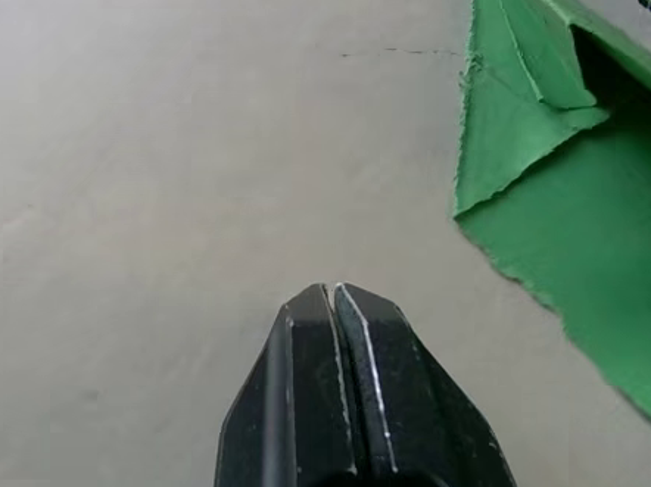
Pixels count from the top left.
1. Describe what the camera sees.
A pale grey, mostly bare surface fills most of the view. A green sheet of material with ragged edges and folds lies at the upper right. The black jaws of a gripper point in from the bottom, with their tips together.
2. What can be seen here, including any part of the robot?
A folded green sheet, a pale grey surface and black gripper jaws.
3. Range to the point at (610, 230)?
11.6 cm
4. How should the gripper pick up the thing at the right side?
Open the jaws and pinch a raised fold or loose edge gently, since the sheet looks flexible.
